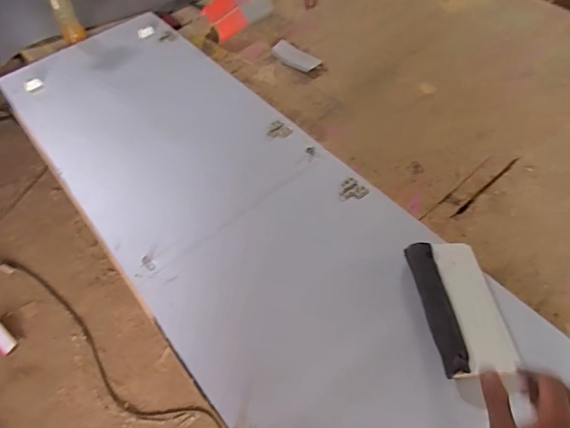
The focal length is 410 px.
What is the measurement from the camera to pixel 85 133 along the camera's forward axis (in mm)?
1001

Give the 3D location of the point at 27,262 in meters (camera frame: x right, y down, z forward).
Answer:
(-1.123, 0.209, 1.811)

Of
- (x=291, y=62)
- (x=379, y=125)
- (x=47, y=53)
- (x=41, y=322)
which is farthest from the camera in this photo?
(x=41, y=322)

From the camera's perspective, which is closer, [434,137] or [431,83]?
[434,137]

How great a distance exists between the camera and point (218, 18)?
1170 millimetres

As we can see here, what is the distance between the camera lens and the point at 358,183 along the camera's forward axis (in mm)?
824

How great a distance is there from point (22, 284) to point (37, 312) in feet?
0.52

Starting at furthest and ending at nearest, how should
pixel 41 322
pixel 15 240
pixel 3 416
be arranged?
pixel 15 240, pixel 41 322, pixel 3 416

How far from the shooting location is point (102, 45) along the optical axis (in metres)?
1.21

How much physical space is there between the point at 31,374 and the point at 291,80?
4.703 feet

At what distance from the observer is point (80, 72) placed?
112.1 cm

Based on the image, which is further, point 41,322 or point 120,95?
point 41,322

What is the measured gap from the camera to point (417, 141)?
917 millimetres

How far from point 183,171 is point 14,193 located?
1.69 m

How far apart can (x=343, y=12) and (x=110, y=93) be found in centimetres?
73.0

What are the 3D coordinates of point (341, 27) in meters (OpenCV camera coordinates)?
(0.163, -0.540, 1.204)

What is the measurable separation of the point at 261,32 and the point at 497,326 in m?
0.98

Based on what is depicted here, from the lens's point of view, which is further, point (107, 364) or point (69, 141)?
point (107, 364)

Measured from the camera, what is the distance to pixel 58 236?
6.063 ft

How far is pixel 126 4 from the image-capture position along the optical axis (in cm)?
165.7

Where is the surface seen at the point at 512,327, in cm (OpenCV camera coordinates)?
(36.0, 18.0, 65.5)

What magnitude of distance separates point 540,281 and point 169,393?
126.6 cm

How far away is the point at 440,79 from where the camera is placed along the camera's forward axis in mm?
1023
